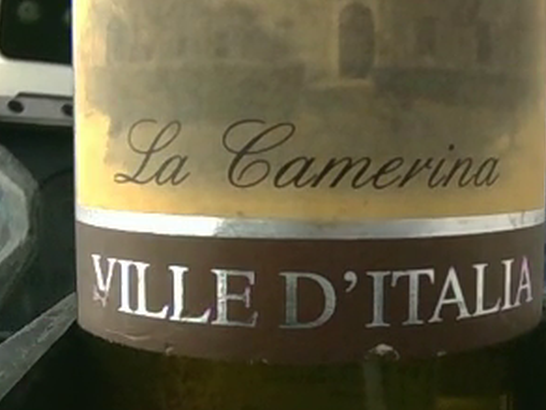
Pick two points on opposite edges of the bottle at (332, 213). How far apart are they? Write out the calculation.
Real span ≈ 6.3 cm
Edge pixels: (77, 213), (541, 213)
Apparent span = 541 − 77 = 464 px
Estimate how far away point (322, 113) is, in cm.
9.5
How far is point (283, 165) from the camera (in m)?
0.10
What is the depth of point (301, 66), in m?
0.10
